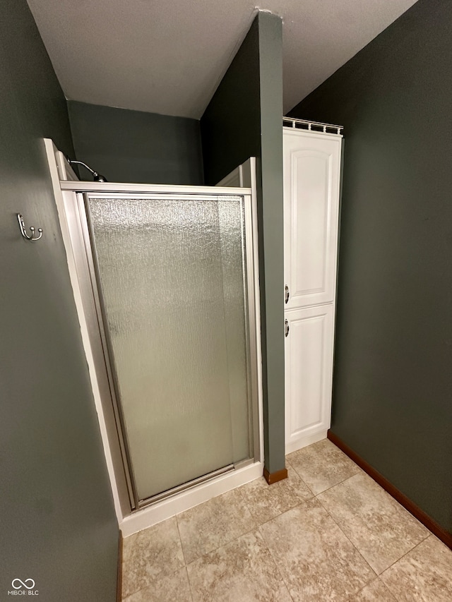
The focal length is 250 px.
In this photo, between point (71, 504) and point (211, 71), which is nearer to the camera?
point (71, 504)

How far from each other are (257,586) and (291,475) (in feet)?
2.02

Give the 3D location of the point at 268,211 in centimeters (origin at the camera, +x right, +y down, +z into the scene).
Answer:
(22, -46, 126)

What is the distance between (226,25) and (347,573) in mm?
2585

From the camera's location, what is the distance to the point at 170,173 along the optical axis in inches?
79.1

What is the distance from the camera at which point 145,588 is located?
1120 millimetres

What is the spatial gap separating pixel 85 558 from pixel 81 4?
2068 millimetres

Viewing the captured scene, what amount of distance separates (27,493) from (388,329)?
5.30 feet

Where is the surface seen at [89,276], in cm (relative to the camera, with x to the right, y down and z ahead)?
(-62, -11, 110)

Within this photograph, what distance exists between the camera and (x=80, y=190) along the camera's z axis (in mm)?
1032

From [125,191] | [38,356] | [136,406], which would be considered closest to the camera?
[38,356]

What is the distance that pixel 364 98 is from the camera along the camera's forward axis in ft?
4.44

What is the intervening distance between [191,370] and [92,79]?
182 cm

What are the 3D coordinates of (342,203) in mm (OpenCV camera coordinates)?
(746, -626, 1574)

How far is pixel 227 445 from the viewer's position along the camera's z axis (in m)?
1.55

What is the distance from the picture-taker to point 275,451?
155 centimetres

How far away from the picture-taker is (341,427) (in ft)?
5.86

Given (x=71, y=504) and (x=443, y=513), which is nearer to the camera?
(x=71, y=504)

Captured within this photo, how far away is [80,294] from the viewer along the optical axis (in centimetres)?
110

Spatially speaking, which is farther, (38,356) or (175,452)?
(175,452)

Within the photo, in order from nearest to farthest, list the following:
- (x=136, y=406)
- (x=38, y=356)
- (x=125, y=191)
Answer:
1. (x=38, y=356)
2. (x=125, y=191)
3. (x=136, y=406)

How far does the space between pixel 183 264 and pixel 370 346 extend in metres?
1.23

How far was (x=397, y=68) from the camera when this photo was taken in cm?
117
